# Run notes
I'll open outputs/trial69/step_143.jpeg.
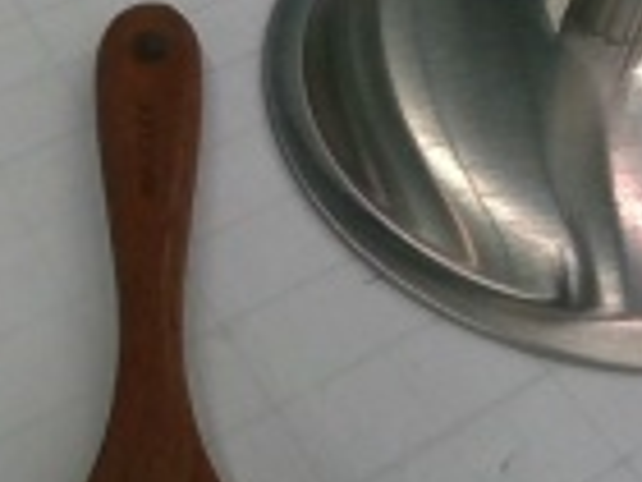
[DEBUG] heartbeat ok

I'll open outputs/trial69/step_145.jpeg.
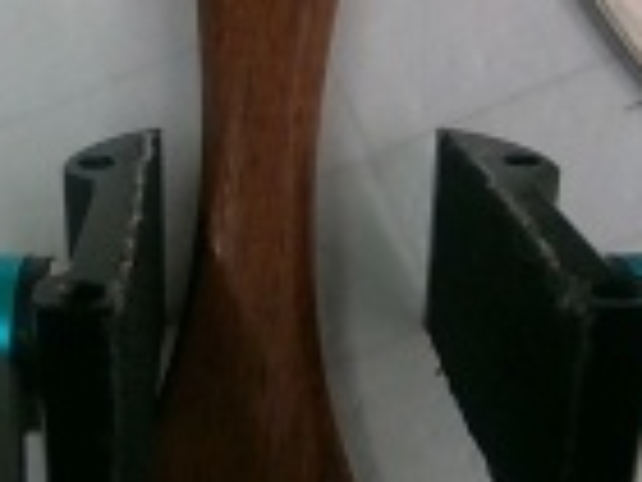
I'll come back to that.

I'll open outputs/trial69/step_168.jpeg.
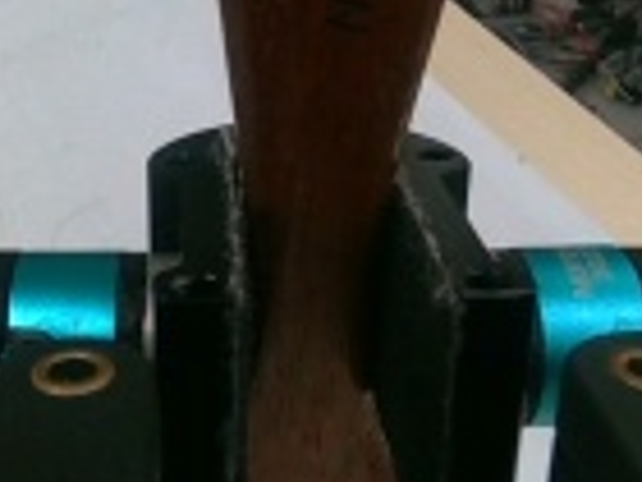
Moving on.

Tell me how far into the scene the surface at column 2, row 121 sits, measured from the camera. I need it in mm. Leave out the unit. 503
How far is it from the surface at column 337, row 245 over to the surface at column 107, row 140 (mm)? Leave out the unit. 427
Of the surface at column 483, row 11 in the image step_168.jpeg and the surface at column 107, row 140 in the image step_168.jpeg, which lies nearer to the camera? surface at column 107, row 140 in the image step_168.jpeg
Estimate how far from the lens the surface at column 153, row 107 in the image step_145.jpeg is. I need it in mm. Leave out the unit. 110
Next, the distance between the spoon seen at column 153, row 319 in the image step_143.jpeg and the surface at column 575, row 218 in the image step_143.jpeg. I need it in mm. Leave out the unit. 85
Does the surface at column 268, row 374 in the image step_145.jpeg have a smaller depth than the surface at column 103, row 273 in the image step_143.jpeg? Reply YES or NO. YES.
